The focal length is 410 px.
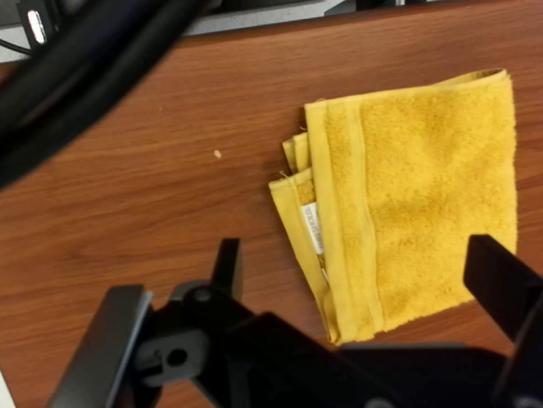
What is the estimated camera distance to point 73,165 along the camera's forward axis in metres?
0.300

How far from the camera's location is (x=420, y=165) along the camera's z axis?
12.86 inches

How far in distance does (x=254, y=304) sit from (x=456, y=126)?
220mm

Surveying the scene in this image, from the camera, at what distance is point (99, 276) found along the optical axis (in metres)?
0.327

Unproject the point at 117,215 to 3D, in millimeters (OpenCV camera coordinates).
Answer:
(-115, 9, 315)

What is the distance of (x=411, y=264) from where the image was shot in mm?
346

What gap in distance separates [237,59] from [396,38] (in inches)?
4.77

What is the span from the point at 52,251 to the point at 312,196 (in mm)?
199

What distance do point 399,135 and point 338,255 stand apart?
0.105 metres

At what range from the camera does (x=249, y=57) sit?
296 mm

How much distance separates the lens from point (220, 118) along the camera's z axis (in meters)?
0.306

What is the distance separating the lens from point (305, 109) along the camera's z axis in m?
0.302

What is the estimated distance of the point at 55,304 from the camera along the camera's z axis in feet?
1.072

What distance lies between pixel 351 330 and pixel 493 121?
205 mm

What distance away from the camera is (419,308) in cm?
36.0

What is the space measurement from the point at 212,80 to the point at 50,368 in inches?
10.31

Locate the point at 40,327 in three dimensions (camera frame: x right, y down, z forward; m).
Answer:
(-0.180, 0.096, 0.330)

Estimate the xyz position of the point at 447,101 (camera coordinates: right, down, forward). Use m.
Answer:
(0.136, -0.079, 0.316)
